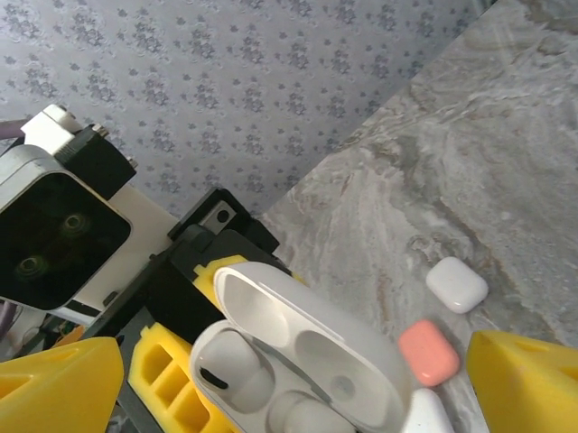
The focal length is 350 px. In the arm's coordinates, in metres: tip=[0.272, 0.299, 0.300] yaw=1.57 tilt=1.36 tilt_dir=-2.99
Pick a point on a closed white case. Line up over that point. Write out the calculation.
Closed white case: pixel (456, 284)
Going straight down, the gripper lands at: (294, 350)
Gap right in the image ≈ 0.018 m
Gap up in the image ≈ 0.175 m
Image right, in the arm's axes = (cos(yaw), sin(yaw)) = (cos(1.57), sin(1.57)) = (0.001, 1.000)
Image up, in the arm's axes = (-sin(yaw), cos(yaw)) = (-1.000, 0.001)
Move = gap right × image right + gap up × image up = 0.018 × (0.001, 1.000) + 0.175 × (-1.000, 0.001) = (-0.175, 0.018) m
Goal = tip + move = (0.272, 0.299) + (-0.175, 0.018) = (0.097, 0.317) m
Length of the move = √((-0.175)² + 0.018²) = 0.176 m
Lined up before the move (within 0.02 m)? 0.176 ≥ 0.02, so no
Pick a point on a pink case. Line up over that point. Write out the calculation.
Pink case: pixel (429, 352)
Going straight down, the gripper lands at: (294, 350)
Gap right in the image ≈ -0.030 m, ignoring height (the point only appears right of the landing spot because of the viewpoint)
Gap up in the image ≈ 0.120 m
Image right, in the arm's axes = (cos(yaw), sin(yaw)) = (cos(1.57), sin(1.57)) = (0.001, 1.000)
Image up, in the arm's axes = (-sin(yaw), cos(yaw)) = (-1.000, 0.001)
Move = gap right × image right + gap up × image up = -0.030 × (0.001, 1.000) + 0.120 × (-1.000, 0.001) = (-0.120, -0.030) m
Goal = tip + move = (0.272, 0.299) + (-0.120, -0.030) = (0.152, 0.269) m
Length of the move = √((-0.120)² + (-0.030)²) = 0.124 m
Lined up before the move (within 0.02 m)? 0.124 ≥ 0.02, so no
